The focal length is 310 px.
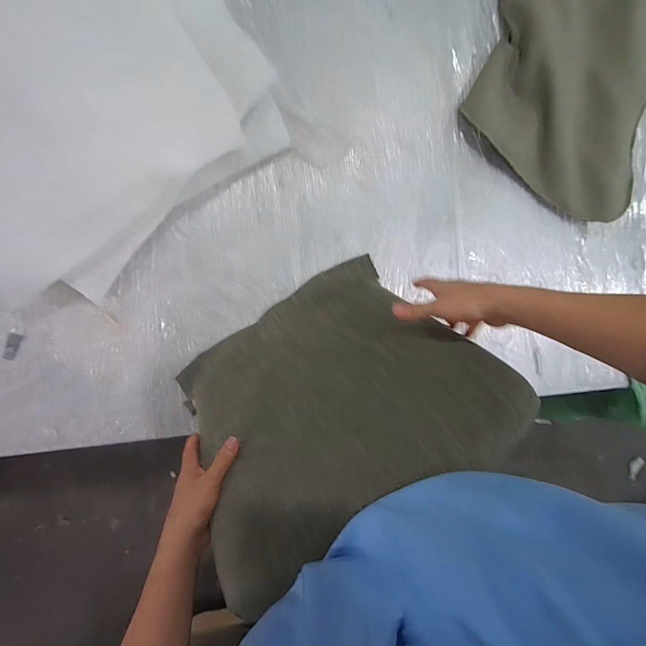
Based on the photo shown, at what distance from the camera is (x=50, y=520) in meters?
1.202

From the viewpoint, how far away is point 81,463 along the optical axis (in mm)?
1156

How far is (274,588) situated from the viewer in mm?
310

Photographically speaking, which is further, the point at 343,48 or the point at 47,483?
the point at 47,483

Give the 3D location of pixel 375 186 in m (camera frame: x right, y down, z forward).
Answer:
(0.108, -0.283, 0.673)

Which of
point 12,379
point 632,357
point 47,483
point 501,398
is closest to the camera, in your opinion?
point 632,357

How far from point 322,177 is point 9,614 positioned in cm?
201.5

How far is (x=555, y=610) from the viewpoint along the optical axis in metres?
0.163

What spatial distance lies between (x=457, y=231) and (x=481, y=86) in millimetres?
293

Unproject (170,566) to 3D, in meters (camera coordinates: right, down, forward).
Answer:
(-0.173, 0.277, 0.342)

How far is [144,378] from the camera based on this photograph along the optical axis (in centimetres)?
62.0

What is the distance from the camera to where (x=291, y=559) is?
1.055 ft

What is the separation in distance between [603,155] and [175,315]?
0.951 m

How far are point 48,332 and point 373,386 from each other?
61.2 cm

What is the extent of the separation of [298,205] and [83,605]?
183.1 centimetres

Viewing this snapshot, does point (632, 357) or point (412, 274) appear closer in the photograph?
point (632, 357)

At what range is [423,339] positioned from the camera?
473 mm

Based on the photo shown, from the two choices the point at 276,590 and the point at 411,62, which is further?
the point at 411,62

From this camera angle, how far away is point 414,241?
690 millimetres

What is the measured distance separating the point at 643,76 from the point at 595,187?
0.790 ft

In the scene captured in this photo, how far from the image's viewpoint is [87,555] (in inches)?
48.76

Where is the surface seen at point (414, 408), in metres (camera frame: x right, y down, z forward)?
(0.115, 0.109, 0.395)

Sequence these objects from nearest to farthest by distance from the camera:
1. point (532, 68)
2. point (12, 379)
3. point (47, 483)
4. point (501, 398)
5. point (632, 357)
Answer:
point (632, 357)
point (501, 398)
point (12, 379)
point (532, 68)
point (47, 483)
